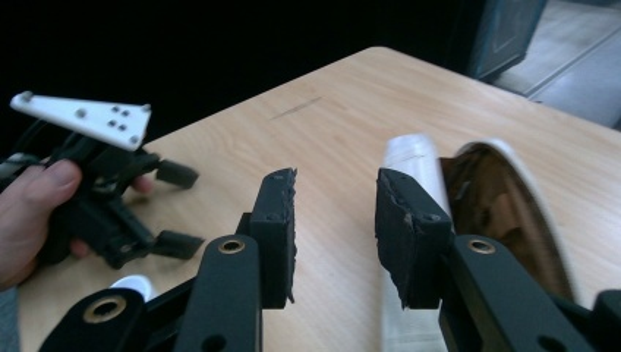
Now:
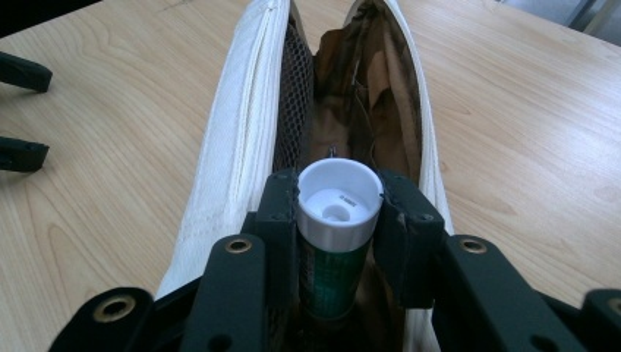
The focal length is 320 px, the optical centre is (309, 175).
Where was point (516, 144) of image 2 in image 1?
[616, 258]
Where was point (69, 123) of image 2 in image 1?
[211, 217]
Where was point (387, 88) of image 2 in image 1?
[517, 227]
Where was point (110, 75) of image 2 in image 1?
[239, 175]
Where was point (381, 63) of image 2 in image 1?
[508, 205]
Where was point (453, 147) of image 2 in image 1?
hidden
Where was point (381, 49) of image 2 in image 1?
[505, 191]
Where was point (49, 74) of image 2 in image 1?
[196, 176]
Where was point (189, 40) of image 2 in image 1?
[299, 146]
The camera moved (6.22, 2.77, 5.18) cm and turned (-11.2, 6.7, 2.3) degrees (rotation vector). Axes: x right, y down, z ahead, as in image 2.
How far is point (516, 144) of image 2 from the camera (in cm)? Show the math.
Same point in image 1: (616, 258)
Lens distortion: small
Without the rotation = (616, 258) rotated by (11.2, -6.7, -2.3) degrees = (546, 179)
Disparity in y = 179 − 144 = 35 px
Pixels from centre = 179 − 175 = 4 px
Depth = (focal length × move down − pixels from centre × move ahead) / disparity = (320 × 2.77 − 4 × 5.18) / 35 = (886.4 − 20.72) / 35 = 865.68 / 35 = 24.7 cm
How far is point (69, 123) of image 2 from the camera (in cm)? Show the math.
Same point in image 1: (211, 217)
Lens distortion: small
Without the rotation = (211, 217) rotated by (11.2, -6.7, -2.3) degrees = (170, 159)
Disparity in x = 170 − 69 = 101 px
Pixels from centre = 170 − 309 = -139 px
Depth = (focal length × move right − pixels from centre × move ahead) / disparity = (320 × 6.22 − (-139) × 5.18) / 101 = (1990.4 − (-720.02)) / 101 = 2710.42 / 101 = 26.8 cm
